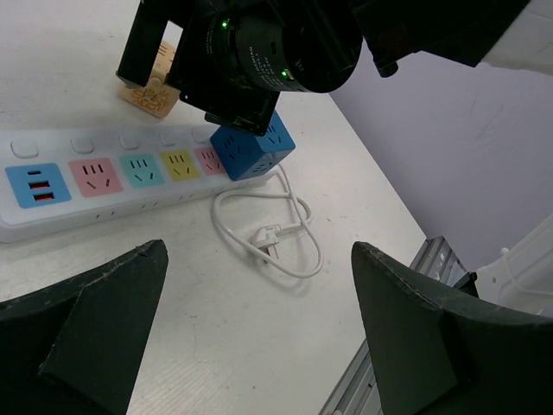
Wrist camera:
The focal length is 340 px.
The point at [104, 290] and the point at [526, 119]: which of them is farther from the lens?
point at [526, 119]
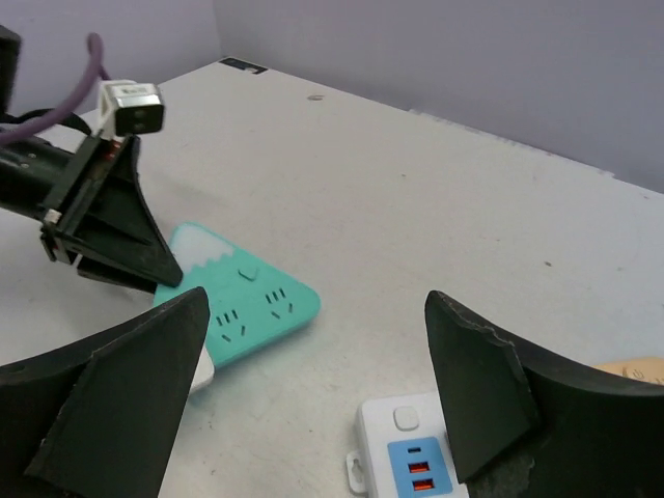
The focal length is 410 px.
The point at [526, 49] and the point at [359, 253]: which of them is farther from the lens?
point at [526, 49]
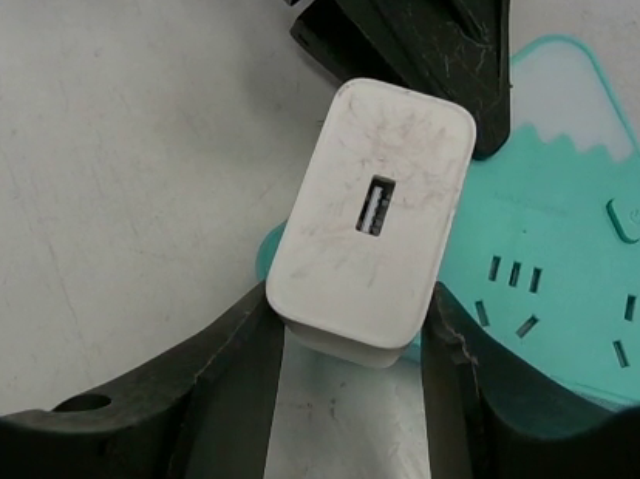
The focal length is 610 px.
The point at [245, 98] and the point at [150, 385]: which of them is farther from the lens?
point at [245, 98]
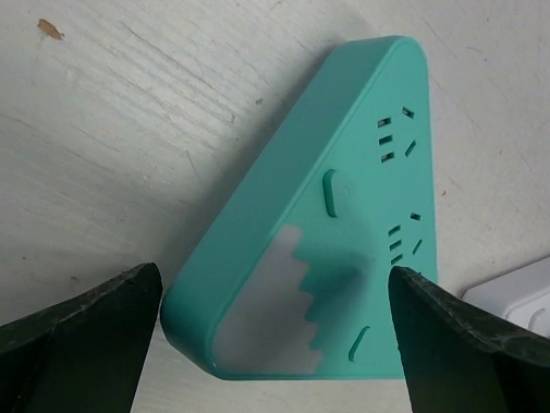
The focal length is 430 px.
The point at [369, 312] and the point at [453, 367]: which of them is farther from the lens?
point at [369, 312]
